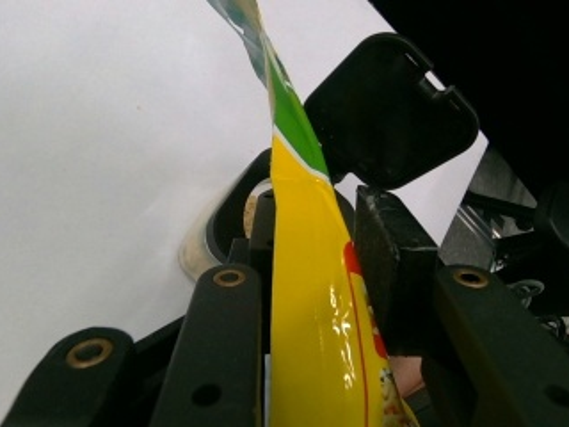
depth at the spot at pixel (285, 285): 3.3 inches
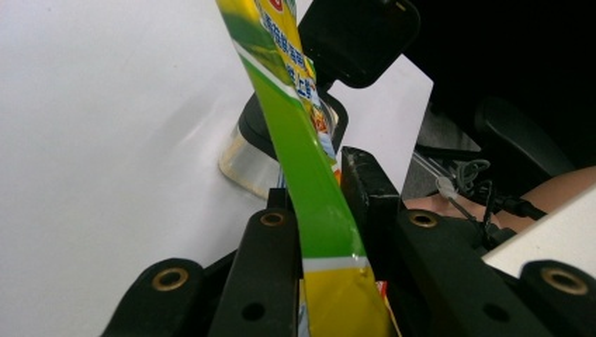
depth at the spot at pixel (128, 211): 8.7 inches
